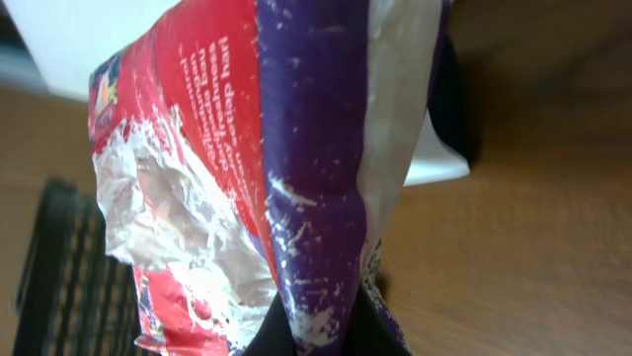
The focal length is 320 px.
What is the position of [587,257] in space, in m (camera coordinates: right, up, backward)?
(0.140, -0.041, -0.163)

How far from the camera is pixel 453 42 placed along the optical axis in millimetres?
247

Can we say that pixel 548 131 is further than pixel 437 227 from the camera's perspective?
No

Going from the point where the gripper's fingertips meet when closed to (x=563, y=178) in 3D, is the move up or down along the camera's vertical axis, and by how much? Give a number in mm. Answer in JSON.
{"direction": "up", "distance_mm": 34}

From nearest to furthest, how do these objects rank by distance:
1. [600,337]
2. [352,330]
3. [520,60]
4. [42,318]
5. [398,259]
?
1. [352,330]
2. [600,337]
3. [520,60]
4. [398,259]
5. [42,318]

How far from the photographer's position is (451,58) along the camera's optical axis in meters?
0.24

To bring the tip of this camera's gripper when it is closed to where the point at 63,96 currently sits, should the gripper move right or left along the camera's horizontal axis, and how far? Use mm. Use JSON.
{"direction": "left", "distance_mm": 553}

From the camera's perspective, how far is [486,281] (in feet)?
0.66

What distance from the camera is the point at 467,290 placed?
0.21m

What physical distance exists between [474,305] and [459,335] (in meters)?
0.02

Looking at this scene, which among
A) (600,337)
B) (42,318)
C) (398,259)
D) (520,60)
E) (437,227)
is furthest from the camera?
(42,318)

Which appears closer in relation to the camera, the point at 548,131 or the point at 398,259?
the point at 548,131

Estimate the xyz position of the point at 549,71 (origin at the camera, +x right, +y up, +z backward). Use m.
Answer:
(0.141, 0.062, -0.189)

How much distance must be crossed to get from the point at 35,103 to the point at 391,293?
81.3 cm

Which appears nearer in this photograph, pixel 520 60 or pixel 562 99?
pixel 562 99

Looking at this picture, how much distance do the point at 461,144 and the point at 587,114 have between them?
2.66 inches

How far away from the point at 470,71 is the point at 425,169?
0.09 meters

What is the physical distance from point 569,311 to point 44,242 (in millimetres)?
572

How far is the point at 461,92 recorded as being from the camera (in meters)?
0.23

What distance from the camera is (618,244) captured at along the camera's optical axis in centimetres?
15.4

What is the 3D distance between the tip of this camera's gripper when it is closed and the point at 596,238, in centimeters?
15.8

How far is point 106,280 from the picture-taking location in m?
0.47

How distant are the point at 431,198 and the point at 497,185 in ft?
0.16

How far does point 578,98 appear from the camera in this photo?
17.5cm

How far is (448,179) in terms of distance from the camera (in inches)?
9.17

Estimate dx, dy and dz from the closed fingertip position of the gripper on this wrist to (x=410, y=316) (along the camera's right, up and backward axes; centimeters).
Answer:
(7.4, -7.2, -14.8)

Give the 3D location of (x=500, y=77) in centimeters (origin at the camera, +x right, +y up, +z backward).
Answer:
(12.5, 6.6, -21.3)
